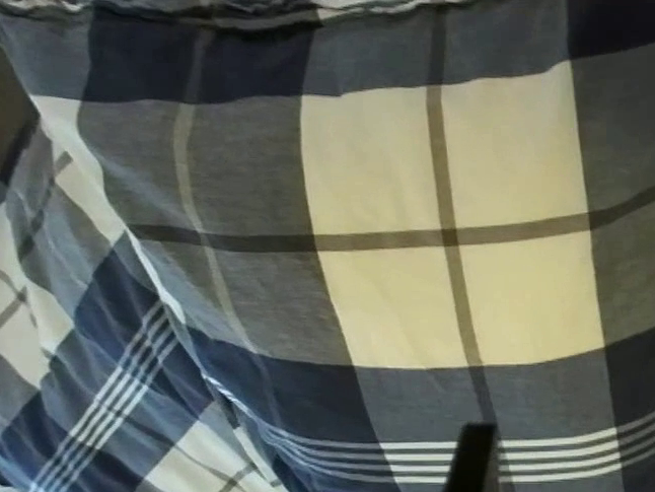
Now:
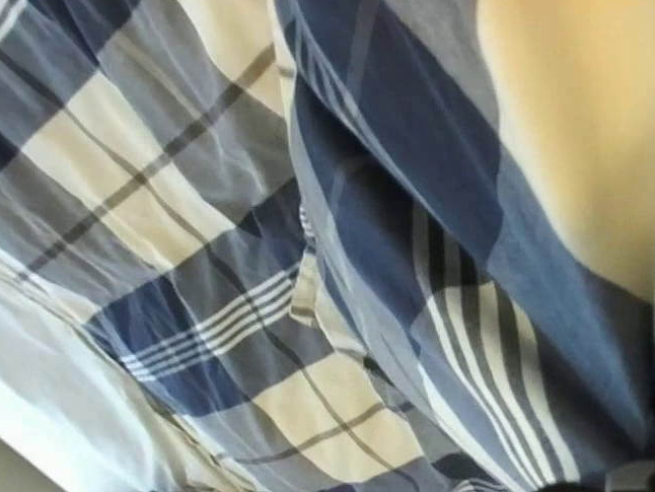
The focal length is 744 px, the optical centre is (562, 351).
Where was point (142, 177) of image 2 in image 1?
[234, 481]
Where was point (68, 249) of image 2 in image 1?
out of view
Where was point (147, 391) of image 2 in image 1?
out of view
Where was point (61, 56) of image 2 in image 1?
[173, 415]
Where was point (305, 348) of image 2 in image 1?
out of view
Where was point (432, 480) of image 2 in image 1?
out of view
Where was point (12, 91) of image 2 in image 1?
[138, 441]
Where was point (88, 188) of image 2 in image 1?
out of view
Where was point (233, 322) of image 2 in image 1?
out of view
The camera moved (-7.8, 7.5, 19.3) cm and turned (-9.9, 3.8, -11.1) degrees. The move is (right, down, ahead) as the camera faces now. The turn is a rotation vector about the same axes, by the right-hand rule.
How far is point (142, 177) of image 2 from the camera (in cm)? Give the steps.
Same point in image 1: (234, 481)
Lens distortion: small
Without the rotation = (234, 481) rotated by (9.9, -3.8, 11.1) degrees = (169, 282)
Disparity in y = 282 - 177 = 105 px
Pixels from centre = 282 - 351 = -69 px
Depth = (focal length * move down - pixels from centre * move ahead) / disparity = (744 * 7.5 - (-69) * 19.3) / 105 = (5580 - (-1331.7)) / 105 = 6911.7 / 105 = 65.8 cm
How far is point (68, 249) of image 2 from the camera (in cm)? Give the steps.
Same point in image 1: out of view, so can't triangulate
Depth ≈ 75.2 cm
